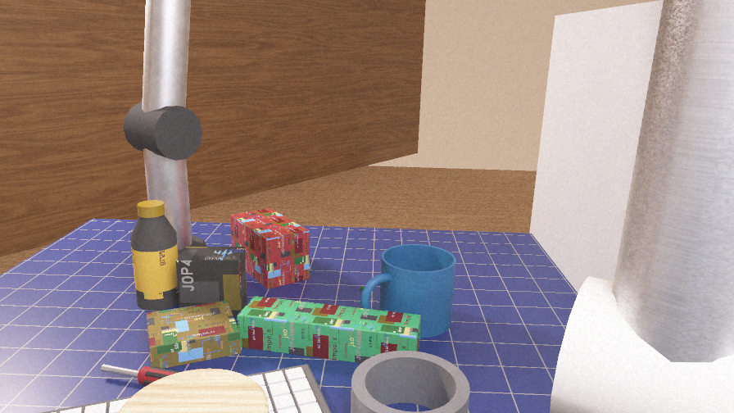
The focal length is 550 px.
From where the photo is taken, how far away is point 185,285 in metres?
0.639

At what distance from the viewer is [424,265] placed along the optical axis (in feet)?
2.238

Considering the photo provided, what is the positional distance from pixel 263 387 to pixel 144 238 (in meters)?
0.252

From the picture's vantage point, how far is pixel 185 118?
715mm

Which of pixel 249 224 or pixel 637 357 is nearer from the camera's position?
pixel 637 357

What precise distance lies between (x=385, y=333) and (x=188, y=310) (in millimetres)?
226

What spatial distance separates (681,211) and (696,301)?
3.4cm

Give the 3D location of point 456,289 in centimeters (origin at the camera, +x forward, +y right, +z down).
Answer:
(74.4, 12.1, 11.3)

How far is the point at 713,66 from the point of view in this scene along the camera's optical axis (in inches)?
7.44

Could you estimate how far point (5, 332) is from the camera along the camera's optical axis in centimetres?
60.9

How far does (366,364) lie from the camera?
48.2 centimetres

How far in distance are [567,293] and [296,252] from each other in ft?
1.213

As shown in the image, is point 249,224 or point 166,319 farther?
point 249,224

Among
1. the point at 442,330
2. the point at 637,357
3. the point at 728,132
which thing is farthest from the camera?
the point at 442,330

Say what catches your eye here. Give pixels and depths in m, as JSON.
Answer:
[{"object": "box", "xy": [192, 334], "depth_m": 0.562}, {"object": "mug", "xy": [416, 286], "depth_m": 0.602}]

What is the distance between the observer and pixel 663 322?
211mm

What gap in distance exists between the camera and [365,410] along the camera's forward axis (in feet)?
1.403

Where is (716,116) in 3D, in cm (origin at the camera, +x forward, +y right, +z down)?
(19.0, 12.1, -3.1)
